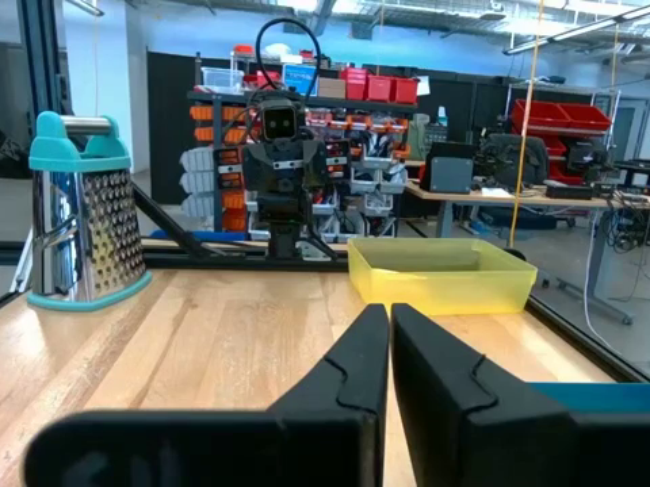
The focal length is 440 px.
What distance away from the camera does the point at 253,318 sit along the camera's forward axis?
0.58 m

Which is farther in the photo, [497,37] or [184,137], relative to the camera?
[497,37]

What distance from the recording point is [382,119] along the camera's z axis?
2.31 meters

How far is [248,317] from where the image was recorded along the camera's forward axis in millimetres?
581

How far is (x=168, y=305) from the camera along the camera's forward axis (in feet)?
1.99

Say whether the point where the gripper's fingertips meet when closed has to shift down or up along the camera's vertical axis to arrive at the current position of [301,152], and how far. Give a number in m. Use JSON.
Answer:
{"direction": "up", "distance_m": 0.142}

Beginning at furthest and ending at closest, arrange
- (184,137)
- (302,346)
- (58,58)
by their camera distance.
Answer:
(184,137), (58,58), (302,346)

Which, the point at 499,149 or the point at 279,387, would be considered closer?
the point at 279,387

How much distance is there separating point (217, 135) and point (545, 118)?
11.666 ft

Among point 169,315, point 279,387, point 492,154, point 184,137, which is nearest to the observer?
point 279,387

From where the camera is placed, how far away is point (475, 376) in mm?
66

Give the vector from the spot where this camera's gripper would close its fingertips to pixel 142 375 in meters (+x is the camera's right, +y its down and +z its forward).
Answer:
(-0.195, 0.112, 0.330)

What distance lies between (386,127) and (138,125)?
3633 mm

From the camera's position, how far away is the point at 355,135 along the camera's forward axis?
232.9cm

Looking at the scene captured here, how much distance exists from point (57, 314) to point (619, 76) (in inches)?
241.98

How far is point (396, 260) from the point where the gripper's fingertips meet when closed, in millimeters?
663

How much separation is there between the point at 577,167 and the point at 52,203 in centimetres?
385.0

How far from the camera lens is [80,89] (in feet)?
15.63

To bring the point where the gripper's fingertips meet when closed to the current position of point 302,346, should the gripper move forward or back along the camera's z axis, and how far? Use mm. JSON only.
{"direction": "forward", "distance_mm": 402}

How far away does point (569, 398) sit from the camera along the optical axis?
1.102ft

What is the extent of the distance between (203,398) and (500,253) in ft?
1.70

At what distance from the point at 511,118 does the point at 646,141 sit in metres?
1.82

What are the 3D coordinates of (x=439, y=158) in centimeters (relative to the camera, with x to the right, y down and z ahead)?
(60.6, -44.7, 229.1)

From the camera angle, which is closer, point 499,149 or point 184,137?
point 499,149

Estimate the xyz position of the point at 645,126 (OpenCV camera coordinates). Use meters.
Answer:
(3.778, -1.382, 4.964)

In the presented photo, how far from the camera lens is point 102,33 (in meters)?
4.71

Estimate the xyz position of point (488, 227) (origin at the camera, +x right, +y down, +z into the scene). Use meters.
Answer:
(1.327, -0.126, 3.499)
